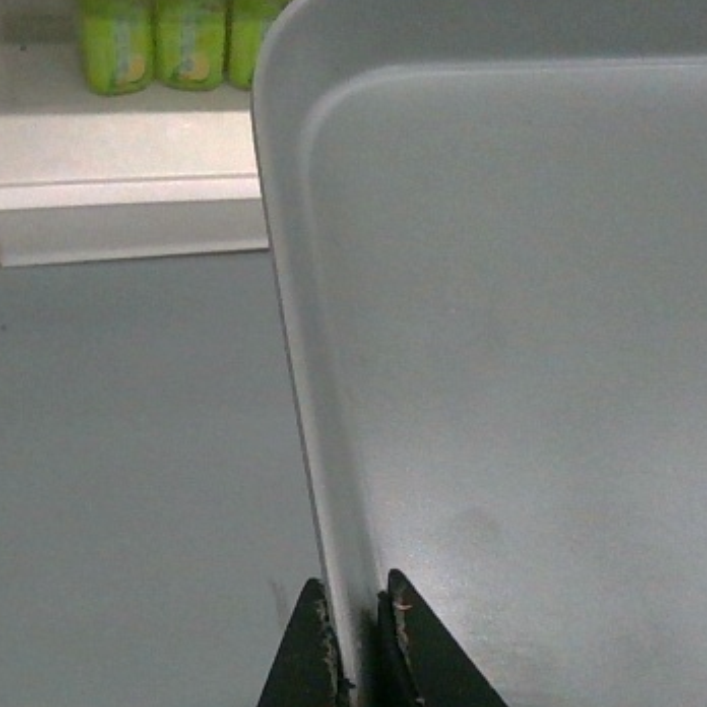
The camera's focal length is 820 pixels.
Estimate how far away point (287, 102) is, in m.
0.14
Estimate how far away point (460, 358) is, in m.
0.12
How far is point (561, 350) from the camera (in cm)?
12.5
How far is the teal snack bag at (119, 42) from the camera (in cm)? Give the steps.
True size ≈ 9.6 cm
Edges: (80, 44), (151, 41)
Apparent size = √((151 - 80)² + (44 - 41)²) = 71 px
Depth = focal length × true size / apparent size = 820 × 9.6 / 71 = 110.9 cm
